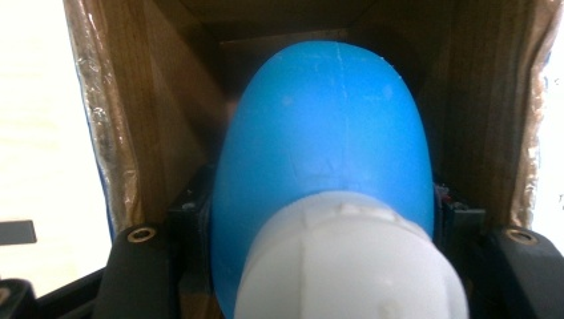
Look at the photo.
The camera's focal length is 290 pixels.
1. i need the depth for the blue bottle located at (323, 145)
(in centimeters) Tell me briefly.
The camera sees the blue bottle located at (323, 145) at a depth of 7.3 cm.
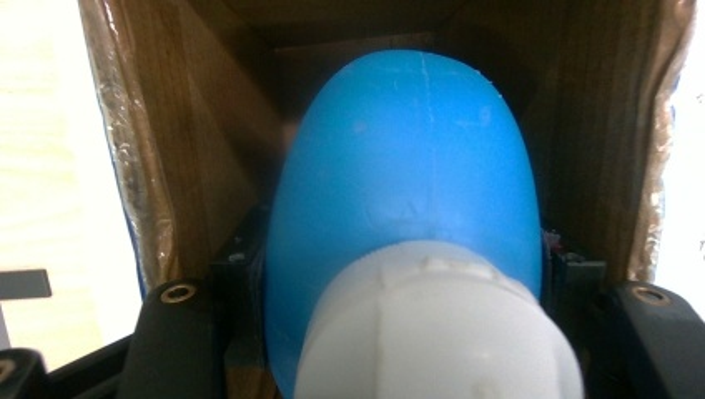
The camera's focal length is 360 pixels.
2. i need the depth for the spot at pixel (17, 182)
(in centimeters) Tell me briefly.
The camera sees the spot at pixel (17, 182) at a depth of 23.9 cm.
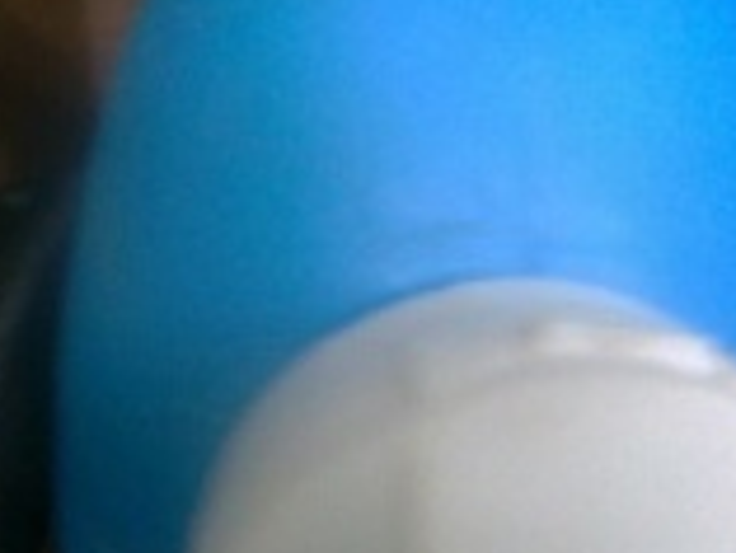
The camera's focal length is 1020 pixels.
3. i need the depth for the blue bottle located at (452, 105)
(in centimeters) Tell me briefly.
The camera sees the blue bottle located at (452, 105) at a depth of 7.3 cm.
